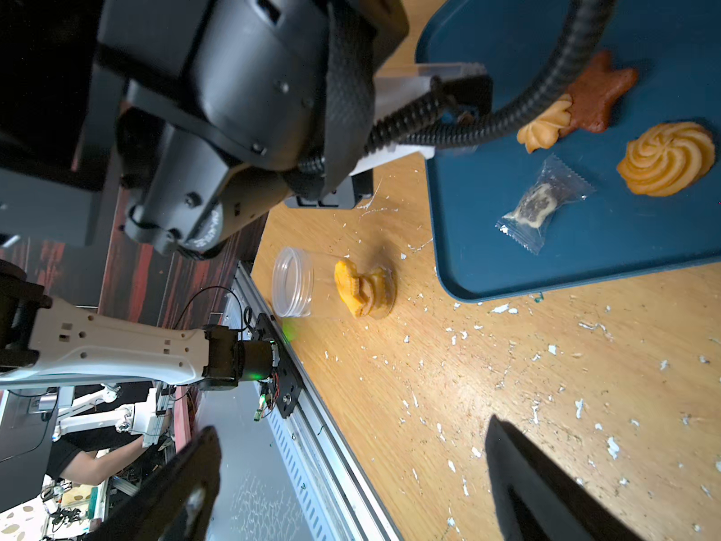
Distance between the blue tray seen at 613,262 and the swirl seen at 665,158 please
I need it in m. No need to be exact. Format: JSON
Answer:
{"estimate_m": 0.06}
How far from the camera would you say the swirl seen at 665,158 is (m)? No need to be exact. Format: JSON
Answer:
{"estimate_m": 0.18}
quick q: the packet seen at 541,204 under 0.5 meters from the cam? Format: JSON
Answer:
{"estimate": true}
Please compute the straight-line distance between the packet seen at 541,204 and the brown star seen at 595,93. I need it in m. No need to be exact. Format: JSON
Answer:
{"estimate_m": 0.07}
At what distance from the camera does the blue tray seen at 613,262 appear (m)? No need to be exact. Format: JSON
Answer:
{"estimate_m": 0.20}
